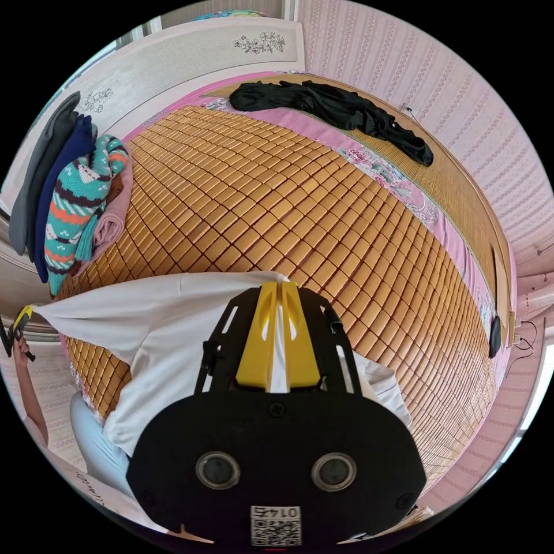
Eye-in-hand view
Where along the depth axis is the spot at pixel column 220, row 253, counting from the camera in cm?
Answer:
25
Distance from camera: which is greater, the spot at pixel column 374, row 270 or the spot at pixel column 306, row 360?
Answer:
spot at pixel column 374, row 270
Need to know the nearer one: the spot at pixel column 350, row 370 or the spot at pixel column 367, row 257.
Answer:
spot at pixel column 350, row 370
When you look at this photo, can you tell me which of the two, the spot at pixel column 314, row 353 or the spot at pixel column 401, row 364, is positioned farther away from the camera that took it?
Answer:
spot at pixel column 401, row 364
Give an estimate of the distance between the spot at pixel column 306, row 360 and the spot at pixel column 220, row 253. Measure in cm.
Answer:
23
